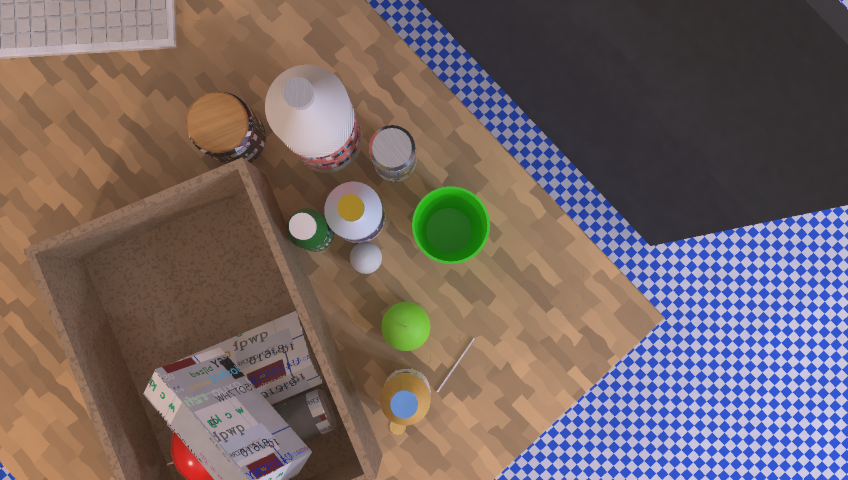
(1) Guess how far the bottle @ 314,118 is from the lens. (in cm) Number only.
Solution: 107.3
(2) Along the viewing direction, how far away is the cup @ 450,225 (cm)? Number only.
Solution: 133.6
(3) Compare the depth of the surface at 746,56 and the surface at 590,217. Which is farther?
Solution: surface at 590,217
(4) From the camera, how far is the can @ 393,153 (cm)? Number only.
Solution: 121.0
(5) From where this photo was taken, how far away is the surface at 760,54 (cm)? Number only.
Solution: 102.4
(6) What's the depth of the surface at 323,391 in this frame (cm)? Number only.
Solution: 130.7
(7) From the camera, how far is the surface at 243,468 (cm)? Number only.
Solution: 111.5
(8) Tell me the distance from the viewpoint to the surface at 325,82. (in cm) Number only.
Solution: 108.7
